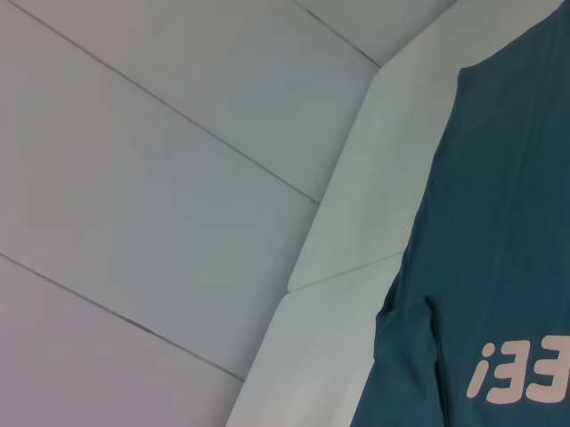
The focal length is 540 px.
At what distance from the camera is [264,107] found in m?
1.124

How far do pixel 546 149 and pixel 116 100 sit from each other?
2.450 ft

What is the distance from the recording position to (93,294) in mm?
911

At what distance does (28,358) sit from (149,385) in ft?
0.631

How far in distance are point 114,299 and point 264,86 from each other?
0.525m

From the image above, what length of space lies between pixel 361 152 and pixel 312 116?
16.7 centimetres

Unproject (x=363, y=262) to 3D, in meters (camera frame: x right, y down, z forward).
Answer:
(0.107, 0.069, 0.786)

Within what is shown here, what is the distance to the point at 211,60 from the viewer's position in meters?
1.092

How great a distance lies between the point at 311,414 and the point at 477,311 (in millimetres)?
279

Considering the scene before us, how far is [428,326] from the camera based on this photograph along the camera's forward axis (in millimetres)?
555

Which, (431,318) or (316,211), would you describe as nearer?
(431,318)

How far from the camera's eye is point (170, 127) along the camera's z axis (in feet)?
3.382

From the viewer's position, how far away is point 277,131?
1126 mm

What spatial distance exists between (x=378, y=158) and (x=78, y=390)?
63.1 cm

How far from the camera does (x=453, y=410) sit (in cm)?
46.8

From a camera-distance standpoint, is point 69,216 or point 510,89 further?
point 69,216

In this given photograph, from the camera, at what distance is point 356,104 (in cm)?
122.3

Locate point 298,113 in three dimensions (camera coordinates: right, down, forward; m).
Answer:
(0.018, -0.220, 1.156)

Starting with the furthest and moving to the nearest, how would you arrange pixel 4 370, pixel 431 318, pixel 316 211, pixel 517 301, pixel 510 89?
pixel 316 211
pixel 4 370
pixel 510 89
pixel 431 318
pixel 517 301

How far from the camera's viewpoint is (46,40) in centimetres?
96.9

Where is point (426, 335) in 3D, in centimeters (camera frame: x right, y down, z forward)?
(13.8, 12.2, 55.0)

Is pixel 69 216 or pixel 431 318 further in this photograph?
pixel 69 216

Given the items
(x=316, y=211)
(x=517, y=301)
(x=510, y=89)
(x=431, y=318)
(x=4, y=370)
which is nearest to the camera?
(x=517, y=301)
